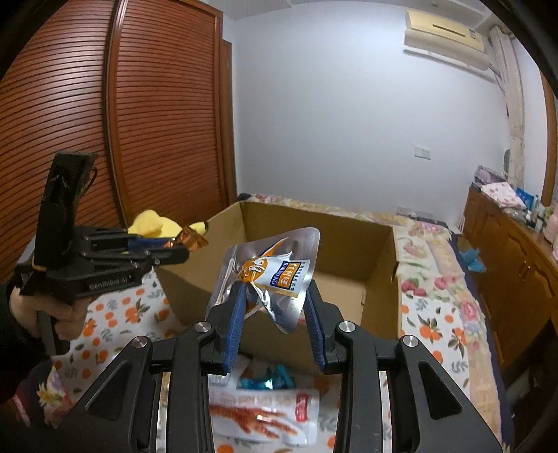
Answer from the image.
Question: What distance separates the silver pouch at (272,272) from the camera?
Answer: about 122 mm

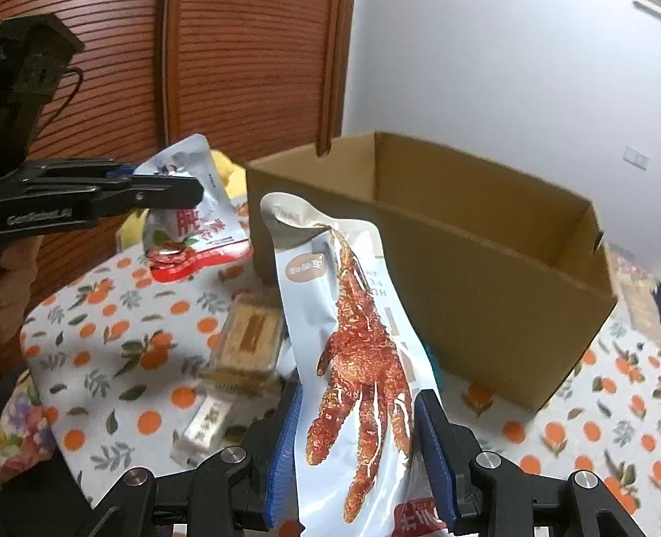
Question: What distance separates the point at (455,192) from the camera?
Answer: about 409 mm

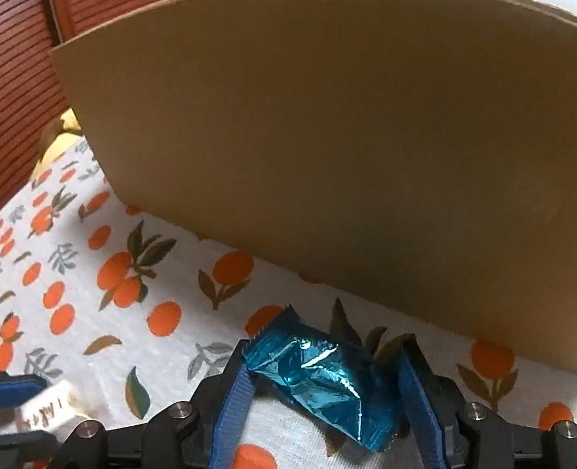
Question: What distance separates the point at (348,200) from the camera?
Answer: about 102 mm

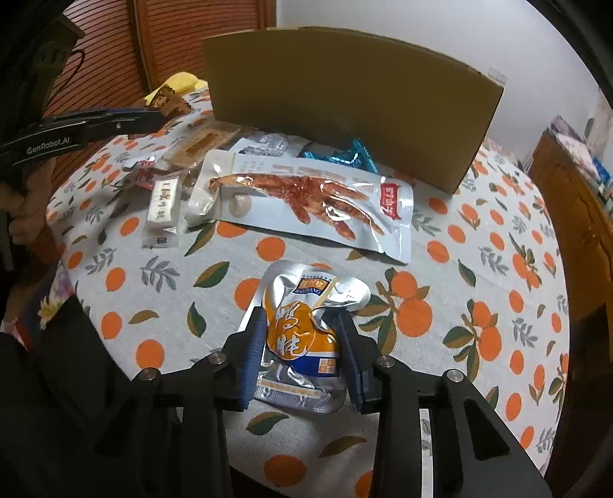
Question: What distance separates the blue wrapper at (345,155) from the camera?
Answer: about 187 mm

